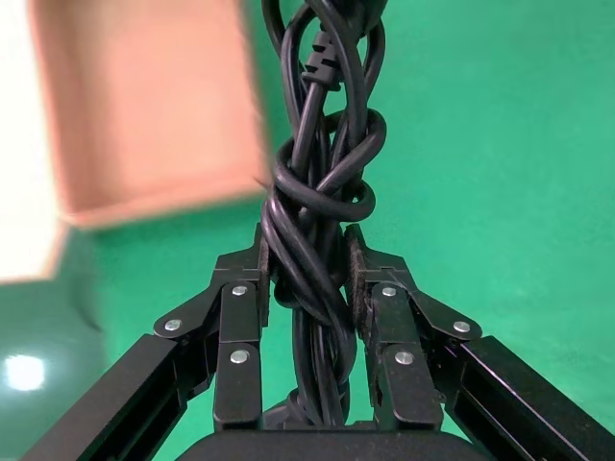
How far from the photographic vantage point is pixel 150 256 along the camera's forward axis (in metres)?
0.378

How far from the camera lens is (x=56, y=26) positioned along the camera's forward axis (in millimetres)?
358

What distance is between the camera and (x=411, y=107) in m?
0.348

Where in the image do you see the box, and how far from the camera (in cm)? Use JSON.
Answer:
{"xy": [156, 107], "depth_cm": 35.8}

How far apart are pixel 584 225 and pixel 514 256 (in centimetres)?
5.6

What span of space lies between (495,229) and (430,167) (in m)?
0.071

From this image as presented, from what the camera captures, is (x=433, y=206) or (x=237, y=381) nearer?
(x=237, y=381)

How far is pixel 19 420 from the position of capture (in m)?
0.428

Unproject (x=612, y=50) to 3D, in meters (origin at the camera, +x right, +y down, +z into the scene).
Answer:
(0.227, -0.134, 0.324)

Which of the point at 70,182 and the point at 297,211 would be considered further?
the point at 70,182

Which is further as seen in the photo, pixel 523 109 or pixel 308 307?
pixel 523 109

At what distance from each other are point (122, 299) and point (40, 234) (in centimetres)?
10.9

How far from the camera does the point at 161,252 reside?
0.376m

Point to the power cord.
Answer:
(321, 183)

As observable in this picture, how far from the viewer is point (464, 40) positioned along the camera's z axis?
0.339 metres

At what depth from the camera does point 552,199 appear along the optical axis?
1.104 ft

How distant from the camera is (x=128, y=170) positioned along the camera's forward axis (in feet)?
1.203

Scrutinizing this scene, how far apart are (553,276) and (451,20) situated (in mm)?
219

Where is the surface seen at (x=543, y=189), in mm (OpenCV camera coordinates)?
(184, -32, 337)
